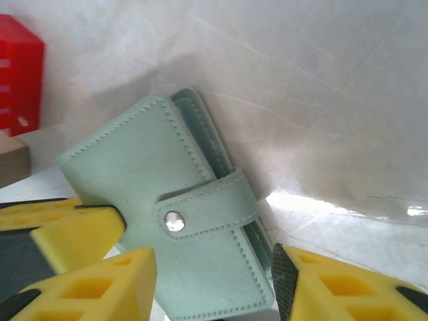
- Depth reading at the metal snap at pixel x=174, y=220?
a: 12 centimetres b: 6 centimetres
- a
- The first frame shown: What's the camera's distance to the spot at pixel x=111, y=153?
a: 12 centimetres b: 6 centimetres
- a
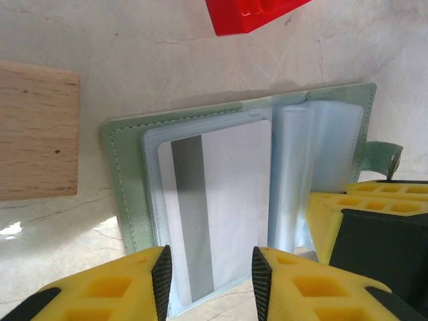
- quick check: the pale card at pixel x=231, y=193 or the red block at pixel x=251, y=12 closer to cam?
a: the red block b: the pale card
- a
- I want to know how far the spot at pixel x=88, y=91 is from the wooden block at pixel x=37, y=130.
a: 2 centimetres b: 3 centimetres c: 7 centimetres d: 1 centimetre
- b
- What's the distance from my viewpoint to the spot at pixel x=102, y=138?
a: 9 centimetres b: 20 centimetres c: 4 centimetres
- a
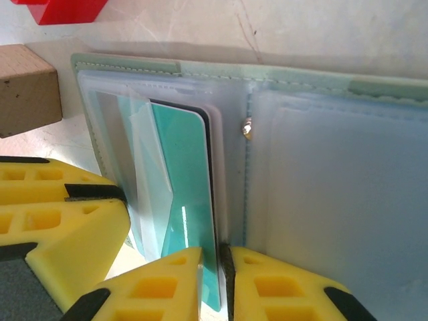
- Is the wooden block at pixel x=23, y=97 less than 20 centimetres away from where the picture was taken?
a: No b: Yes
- b
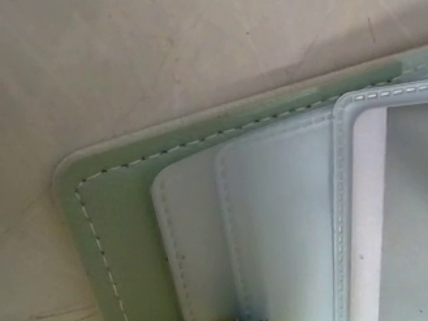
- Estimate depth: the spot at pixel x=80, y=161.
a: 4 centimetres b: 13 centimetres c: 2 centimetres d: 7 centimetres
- d
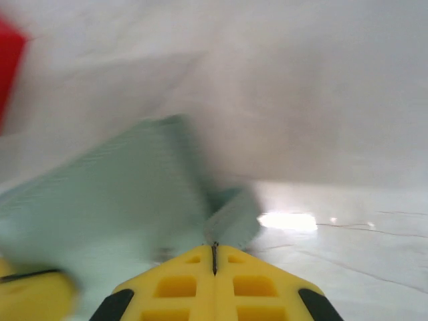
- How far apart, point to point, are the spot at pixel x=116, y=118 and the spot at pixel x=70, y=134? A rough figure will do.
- 3 centimetres.
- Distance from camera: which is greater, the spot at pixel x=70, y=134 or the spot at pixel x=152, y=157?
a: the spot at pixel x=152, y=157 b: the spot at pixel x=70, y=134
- b
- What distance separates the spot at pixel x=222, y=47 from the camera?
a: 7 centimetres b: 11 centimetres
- b
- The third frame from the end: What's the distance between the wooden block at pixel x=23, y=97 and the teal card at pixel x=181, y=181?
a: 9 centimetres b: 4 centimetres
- a
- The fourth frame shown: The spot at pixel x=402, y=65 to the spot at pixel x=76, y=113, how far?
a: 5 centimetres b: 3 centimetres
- a
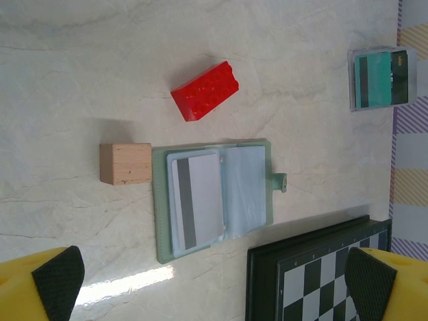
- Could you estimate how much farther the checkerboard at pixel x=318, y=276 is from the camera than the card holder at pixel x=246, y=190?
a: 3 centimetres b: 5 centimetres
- b
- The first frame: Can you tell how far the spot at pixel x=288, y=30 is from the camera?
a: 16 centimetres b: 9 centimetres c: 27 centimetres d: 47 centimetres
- b
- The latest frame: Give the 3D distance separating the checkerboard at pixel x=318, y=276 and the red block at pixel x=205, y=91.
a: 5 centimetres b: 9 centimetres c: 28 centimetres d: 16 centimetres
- c
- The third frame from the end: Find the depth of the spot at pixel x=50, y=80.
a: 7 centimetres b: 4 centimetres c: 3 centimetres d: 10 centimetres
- a
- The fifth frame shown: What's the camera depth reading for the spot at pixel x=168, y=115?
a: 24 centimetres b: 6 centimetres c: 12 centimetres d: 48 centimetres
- c
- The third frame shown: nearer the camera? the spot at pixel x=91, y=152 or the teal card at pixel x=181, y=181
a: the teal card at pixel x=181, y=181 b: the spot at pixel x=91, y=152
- a
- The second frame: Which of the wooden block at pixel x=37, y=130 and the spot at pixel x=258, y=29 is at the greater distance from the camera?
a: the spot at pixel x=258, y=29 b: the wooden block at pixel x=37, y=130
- a
